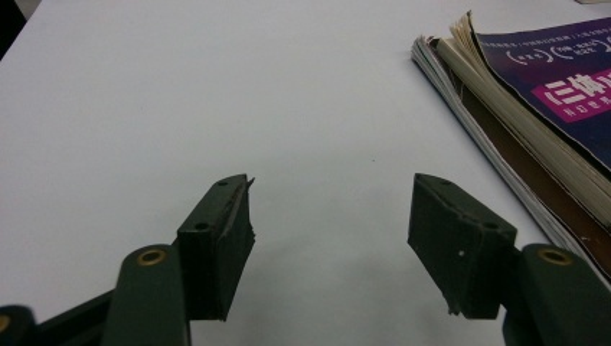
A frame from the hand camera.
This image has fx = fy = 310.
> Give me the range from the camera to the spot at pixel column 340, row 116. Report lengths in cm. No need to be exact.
17 centimeters
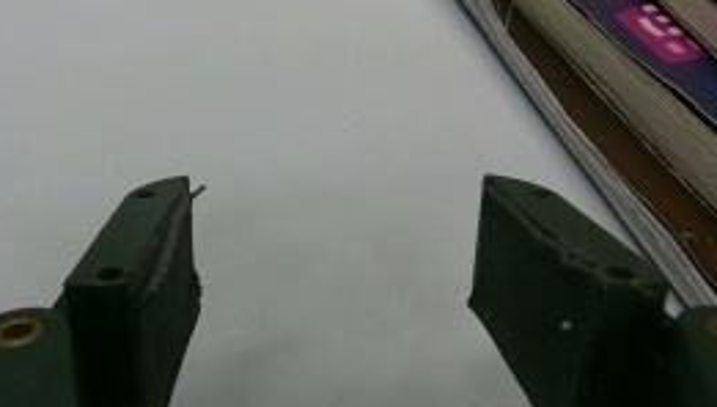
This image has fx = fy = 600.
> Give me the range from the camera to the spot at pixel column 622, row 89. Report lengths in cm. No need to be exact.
17 centimeters
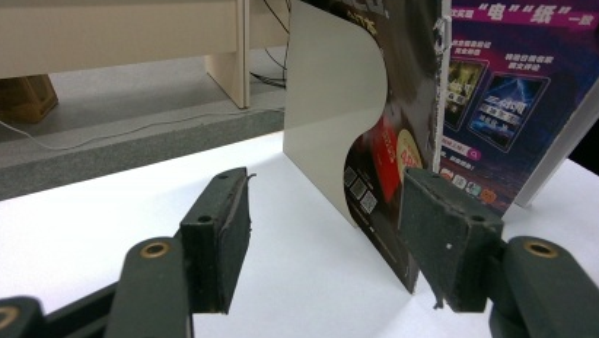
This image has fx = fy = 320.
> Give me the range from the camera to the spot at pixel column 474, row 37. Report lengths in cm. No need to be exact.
27 centimeters
